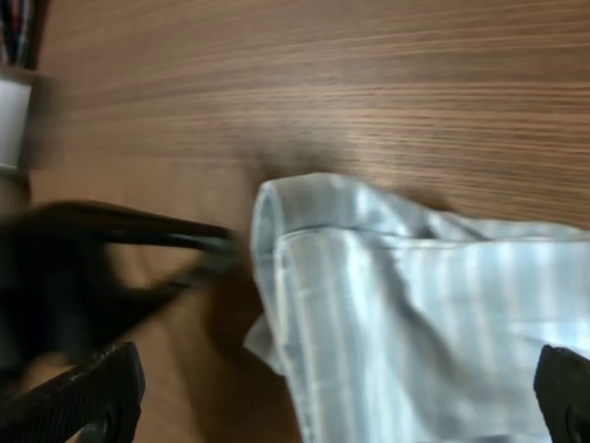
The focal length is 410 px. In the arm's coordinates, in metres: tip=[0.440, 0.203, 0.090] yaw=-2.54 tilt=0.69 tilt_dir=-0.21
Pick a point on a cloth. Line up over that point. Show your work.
Cloth: pixel (421, 298)
Where the gripper would land: (421, 324)
Offset right in the image ≈ -0.001 m
Offset up in the image ≈ 0.008 m
Image right, in the arm's axes = (cos(yaw), sin(yaw)) = (cos(-2.54), sin(-2.54)) = (-0.824, -0.566)
Image up, in the arm's axes = (-sin(yaw), cos(yaw)) = (0.566, -0.824)
Move = offset right × image right + offset up × image up = -0.001 × (-0.824, -0.566) + 0.008 × (0.566, -0.824) = (0.005, -0.006) m
New position = tip + move = (0.440, 0.203) + (0.005, -0.006) = (0.445, 0.197) m
Length of the move = √(0.005² + (-0.006)²) = 0.008 m
Lined up to begin with (within 0.02 m)? 0.008 < 0.02, so yes
